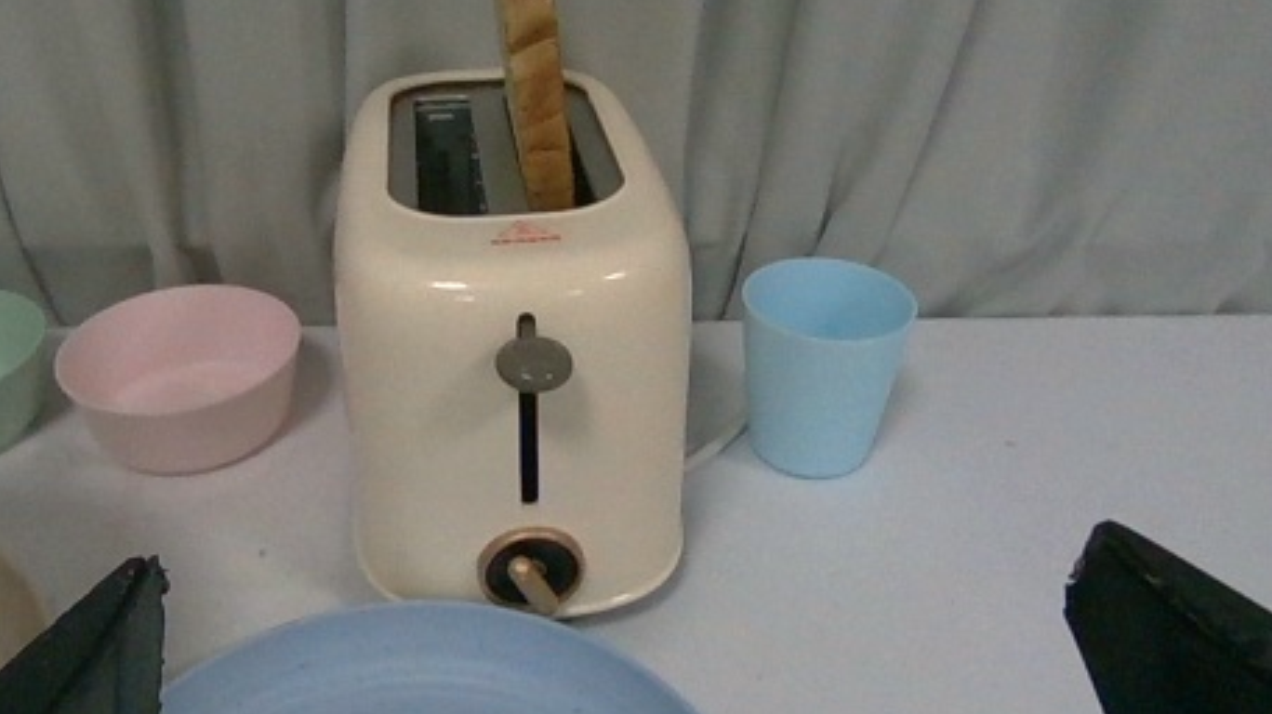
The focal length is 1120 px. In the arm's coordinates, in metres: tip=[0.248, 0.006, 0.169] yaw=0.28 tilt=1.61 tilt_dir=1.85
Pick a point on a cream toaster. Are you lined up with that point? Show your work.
Cream toaster: at (525, 333)
Where the gripper would land if it went straight down: below the image
Gap right in the image ≈ 0.003 m
Gap up in the image ≈ 0.241 m
Image right, in the arm's axes = (cos(yaw), sin(yaw)) = (cos(0.28), sin(0.28)) = (0.961, 0.276)
Image up, in the arm's axes = (-sin(yaw), cos(yaw)) = (-0.276, 0.961)
Move = gap right * image right + gap up * image up = 0.003 * (0.961, 0.276) + 0.241 * (-0.276, 0.961) = (-0.064, 0.232) m
Goal = tip + move = (0.248, 0.006) + (-0.064, 0.232) = (0.184, 0.238) m
Length of the move = sqrt((-0.064)^2 + 0.232^2) = 0.241 m
Lined up (within 0.02 m)? 0.241 >= 0.02, so no
